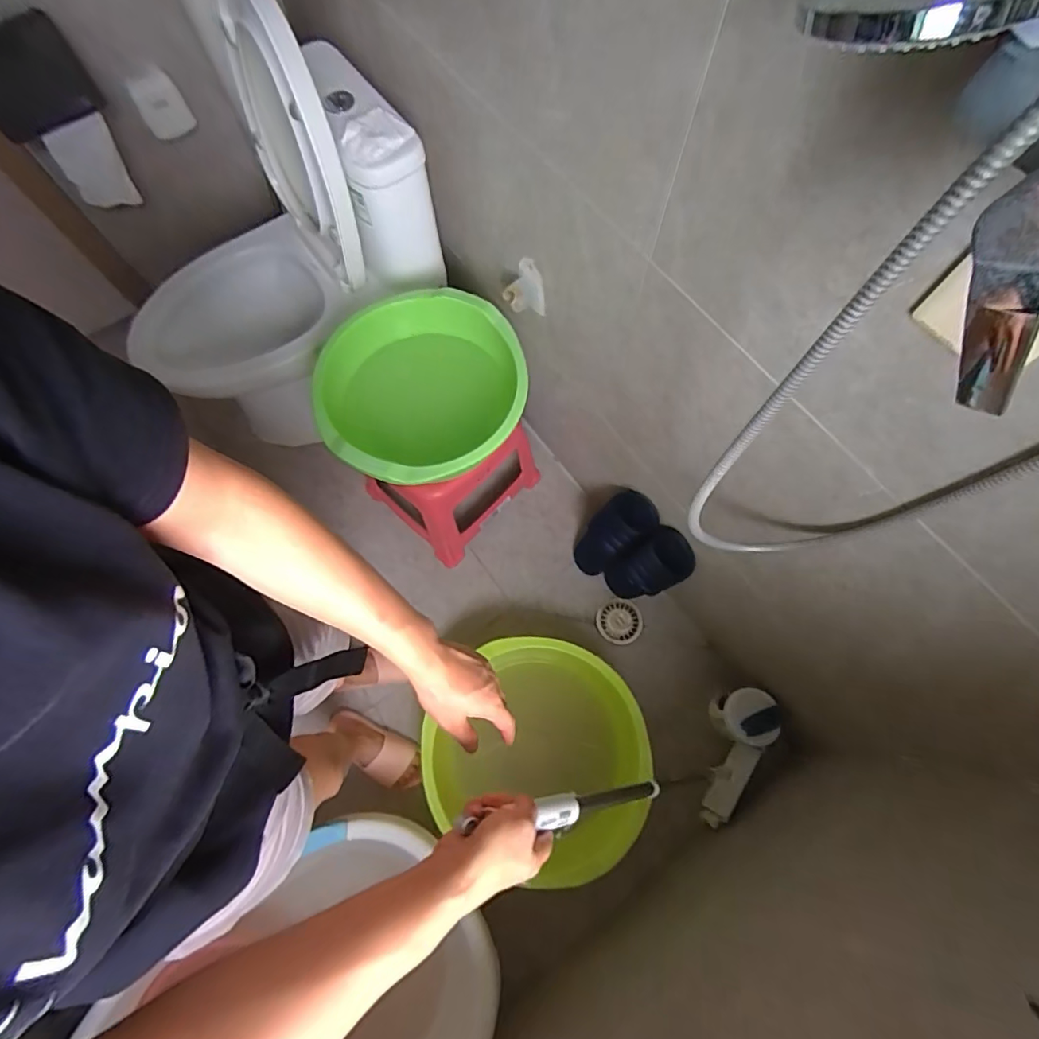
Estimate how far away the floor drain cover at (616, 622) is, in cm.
132.4
